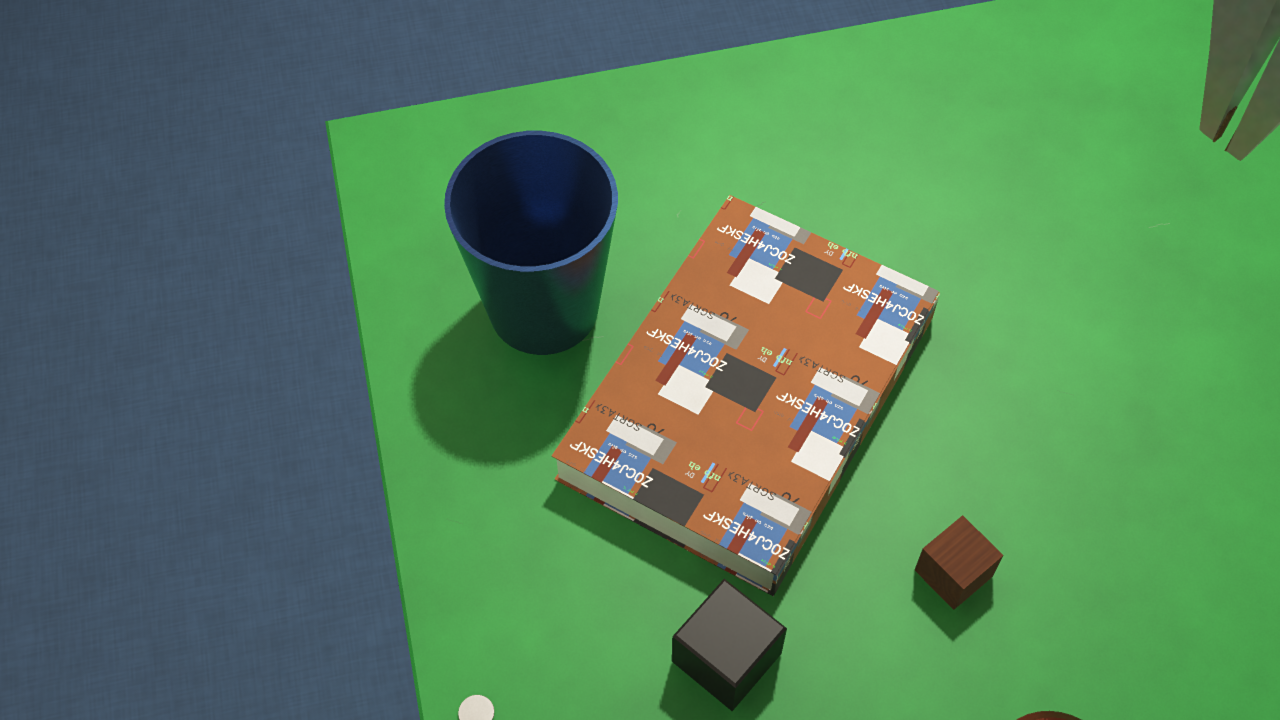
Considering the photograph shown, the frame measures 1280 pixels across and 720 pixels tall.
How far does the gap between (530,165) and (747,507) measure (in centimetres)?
22.0

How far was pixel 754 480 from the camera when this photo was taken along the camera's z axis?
79.5 centimetres

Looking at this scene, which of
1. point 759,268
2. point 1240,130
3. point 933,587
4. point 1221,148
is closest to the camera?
point 1240,130

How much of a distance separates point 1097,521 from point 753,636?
208 millimetres

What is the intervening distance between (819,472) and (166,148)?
130.0 cm

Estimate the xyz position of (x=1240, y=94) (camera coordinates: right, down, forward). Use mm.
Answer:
(216, -96, 549)

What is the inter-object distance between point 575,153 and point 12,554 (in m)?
1.046

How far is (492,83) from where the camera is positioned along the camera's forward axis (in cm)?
191.1

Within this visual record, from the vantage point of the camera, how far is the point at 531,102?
0.960m

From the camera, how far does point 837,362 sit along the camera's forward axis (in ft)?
2.723

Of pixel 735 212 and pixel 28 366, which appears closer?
pixel 735 212

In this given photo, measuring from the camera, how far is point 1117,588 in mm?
794

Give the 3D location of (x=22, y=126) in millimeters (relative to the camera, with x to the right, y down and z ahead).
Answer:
(-762, -288, 1882)

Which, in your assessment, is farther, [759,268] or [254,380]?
[254,380]

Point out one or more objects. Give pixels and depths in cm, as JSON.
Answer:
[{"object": "cube", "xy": [958, 562], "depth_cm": 77.1}, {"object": "cup", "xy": [535, 224], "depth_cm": 86.8}]

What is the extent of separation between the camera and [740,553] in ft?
2.540

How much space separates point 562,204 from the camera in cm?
85.1

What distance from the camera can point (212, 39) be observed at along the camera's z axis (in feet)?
6.400
